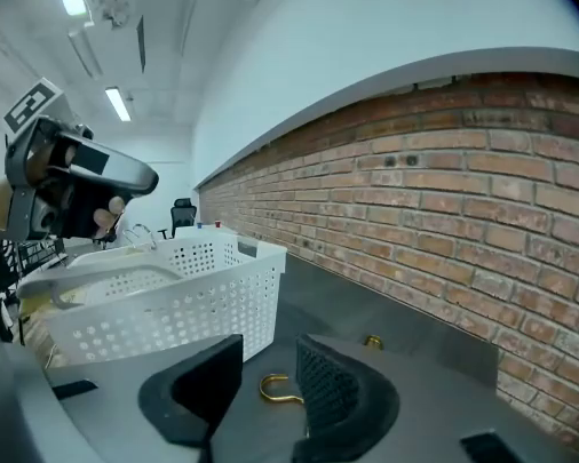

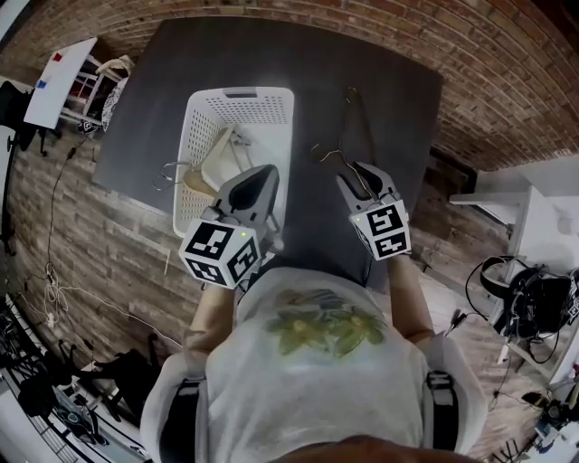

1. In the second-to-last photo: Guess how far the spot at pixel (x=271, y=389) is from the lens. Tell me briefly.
About 8.7 inches.
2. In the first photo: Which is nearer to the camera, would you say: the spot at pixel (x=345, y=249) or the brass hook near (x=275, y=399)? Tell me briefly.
I'd say the brass hook near (x=275, y=399).
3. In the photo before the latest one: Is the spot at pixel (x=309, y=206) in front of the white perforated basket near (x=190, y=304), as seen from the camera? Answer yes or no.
No.
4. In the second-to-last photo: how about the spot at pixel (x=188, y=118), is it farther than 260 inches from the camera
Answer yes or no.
No.
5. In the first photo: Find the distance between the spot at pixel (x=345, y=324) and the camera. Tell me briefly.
That's 15.8 inches.
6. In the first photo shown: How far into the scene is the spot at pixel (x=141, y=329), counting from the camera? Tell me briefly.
Roughly 5.1 inches.
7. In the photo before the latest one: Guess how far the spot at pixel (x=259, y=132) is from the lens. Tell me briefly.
Estimated at 36.5 inches.
